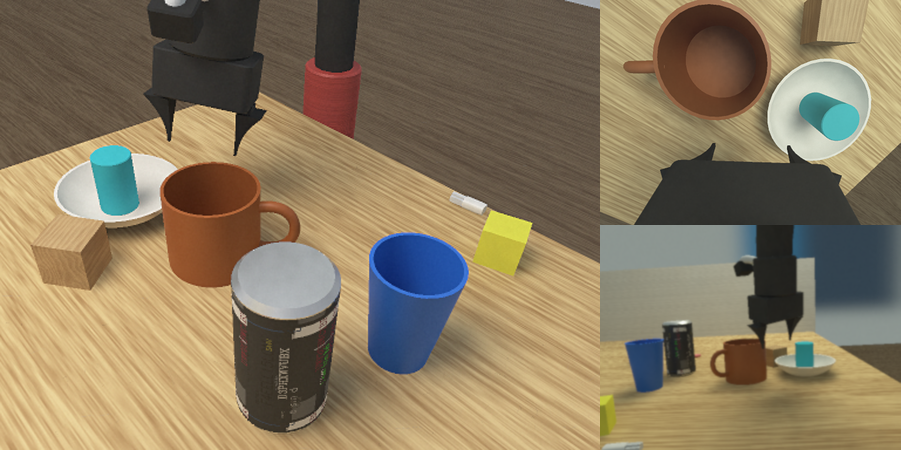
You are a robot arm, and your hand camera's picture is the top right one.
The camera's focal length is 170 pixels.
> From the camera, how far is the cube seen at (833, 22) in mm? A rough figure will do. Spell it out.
One hundred fifty-six millimetres.
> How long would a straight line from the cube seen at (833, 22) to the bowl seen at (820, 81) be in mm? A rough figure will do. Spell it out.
Seventy-two millimetres.
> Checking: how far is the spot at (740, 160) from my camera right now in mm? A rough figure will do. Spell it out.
Two hundred forty-one millimetres.
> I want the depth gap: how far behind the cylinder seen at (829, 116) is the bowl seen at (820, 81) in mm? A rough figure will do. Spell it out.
Fifty-one millimetres.
